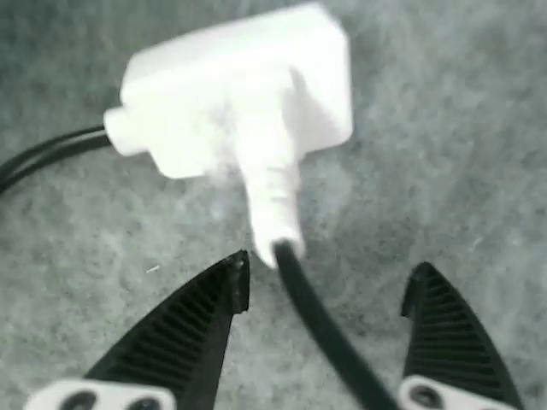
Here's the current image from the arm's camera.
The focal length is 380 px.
**what depth is the point at x=303, y=236 at
a: 12.5 centimetres
b: 18.1 centimetres**
a: 12.5 centimetres

**Say which is more distant from the camera: the grey bench @ x=461, y=171 or the white outlet block @ x=240, y=77.
a: the white outlet block
b: the grey bench**
b: the grey bench

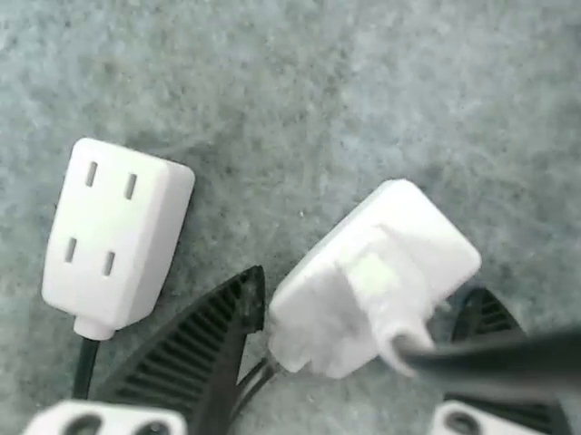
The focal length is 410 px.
**what depth is the white socket block @ x=113, y=236 at
a: 11.0 centimetres
b: 6.2 centimetres**
a: 11.0 centimetres

**Say which is more distant from the camera: the point at x=50, y=310 or the point at x=475, y=404.
a: the point at x=475, y=404
b: the point at x=50, y=310**
b: the point at x=50, y=310

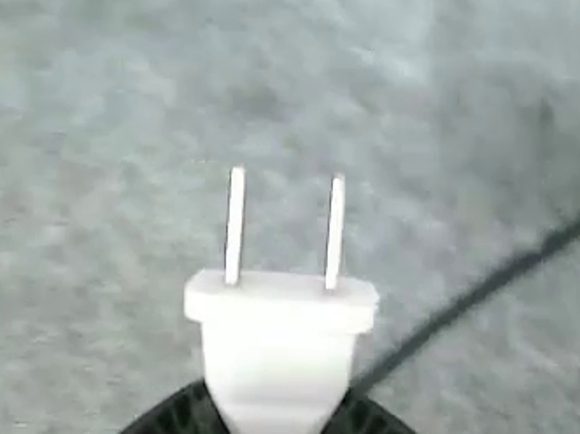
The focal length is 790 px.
**what depth is the white two-prong plug @ x=279, y=336 at
a: 5.2 centimetres
b: 11.2 centimetres
c: 2.4 centimetres
d: 24.2 centimetres**
b: 11.2 centimetres

